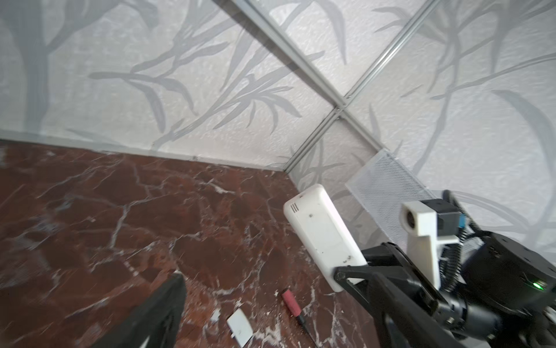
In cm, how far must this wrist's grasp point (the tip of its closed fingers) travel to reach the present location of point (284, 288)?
44.5

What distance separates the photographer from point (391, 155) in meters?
0.690

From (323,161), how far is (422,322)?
0.857 meters

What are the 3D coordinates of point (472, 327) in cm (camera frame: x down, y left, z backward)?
(16.5, -22.4, -22.3)

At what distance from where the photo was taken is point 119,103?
408 mm

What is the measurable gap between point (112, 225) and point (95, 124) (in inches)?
8.62

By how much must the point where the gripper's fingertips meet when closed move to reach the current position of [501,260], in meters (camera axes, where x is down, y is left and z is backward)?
(0.036, -0.242, -0.114)

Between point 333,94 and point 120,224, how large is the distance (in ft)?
2.342

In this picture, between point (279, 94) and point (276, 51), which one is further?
point (279, 94)

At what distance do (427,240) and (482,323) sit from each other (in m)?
0.117

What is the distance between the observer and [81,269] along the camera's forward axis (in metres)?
0.275

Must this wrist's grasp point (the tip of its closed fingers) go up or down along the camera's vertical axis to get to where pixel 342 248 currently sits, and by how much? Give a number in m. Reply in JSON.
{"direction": "down", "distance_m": 0.031}

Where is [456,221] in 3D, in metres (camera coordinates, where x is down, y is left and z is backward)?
(0.047, -0.188, -0.203)

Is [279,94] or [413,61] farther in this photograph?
[413,61]

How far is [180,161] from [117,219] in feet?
0.730

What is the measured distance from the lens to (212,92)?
503 mm

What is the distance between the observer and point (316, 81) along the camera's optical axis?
2.024ft

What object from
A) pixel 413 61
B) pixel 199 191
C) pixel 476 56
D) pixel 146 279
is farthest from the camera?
pixel 413 61

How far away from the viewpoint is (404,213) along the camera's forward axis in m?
0.233

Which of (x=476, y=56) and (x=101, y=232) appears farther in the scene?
(x=476, y=56)

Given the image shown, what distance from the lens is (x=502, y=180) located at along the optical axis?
22.20 inches

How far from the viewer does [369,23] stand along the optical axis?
0.613 meters

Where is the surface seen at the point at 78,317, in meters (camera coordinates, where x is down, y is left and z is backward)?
(0.170, 0.250, -0.245)

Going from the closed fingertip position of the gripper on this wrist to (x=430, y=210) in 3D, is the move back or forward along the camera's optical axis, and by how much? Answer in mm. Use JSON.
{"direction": "forward", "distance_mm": 112}

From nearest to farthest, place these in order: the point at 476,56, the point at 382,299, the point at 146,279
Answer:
the point at 382,299
the point at 146,279
the point at 476,56

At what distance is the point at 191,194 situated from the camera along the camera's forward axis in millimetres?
487

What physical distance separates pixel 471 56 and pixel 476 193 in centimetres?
40.4
